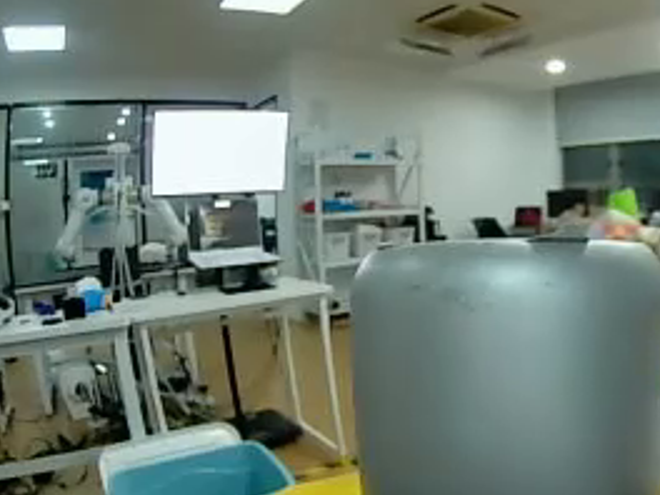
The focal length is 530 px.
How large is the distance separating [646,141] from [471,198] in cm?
199.8

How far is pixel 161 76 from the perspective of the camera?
17.822ft

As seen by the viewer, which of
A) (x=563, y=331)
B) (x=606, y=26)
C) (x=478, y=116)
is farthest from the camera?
(x=478, y=116)

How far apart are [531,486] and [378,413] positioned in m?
0.025

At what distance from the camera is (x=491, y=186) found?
18.614 feet

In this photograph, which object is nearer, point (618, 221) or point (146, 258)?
point (618, 221)

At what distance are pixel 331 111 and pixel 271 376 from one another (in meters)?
2.710

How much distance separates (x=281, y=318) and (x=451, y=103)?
3831 mm

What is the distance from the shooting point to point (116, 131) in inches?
213.74

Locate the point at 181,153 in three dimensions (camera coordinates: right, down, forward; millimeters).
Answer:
(-653, -382, 2180)

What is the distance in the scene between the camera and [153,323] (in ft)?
5.623

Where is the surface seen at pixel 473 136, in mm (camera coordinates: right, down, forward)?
(1536, -1229, 5569)

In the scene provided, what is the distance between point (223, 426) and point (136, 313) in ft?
1.621

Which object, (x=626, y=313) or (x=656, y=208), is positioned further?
(x=656, y=208)

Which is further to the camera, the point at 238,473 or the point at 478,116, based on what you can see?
the point at 478,116

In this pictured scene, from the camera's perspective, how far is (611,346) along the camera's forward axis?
0.202 ft

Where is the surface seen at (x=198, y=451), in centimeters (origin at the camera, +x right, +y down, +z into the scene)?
(-46.4, 62.7, 159.6)

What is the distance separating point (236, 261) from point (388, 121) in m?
3.482

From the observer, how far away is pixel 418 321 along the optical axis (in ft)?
0.231

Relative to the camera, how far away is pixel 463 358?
6.6 cm

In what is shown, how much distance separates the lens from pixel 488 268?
6.7 centimetres

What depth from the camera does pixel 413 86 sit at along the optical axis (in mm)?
5311

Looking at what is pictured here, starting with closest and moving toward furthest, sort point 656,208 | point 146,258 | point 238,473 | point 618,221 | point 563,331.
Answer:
point 563,331 → point 238,473 → point 618,221 → point 146,258 → point 656,208
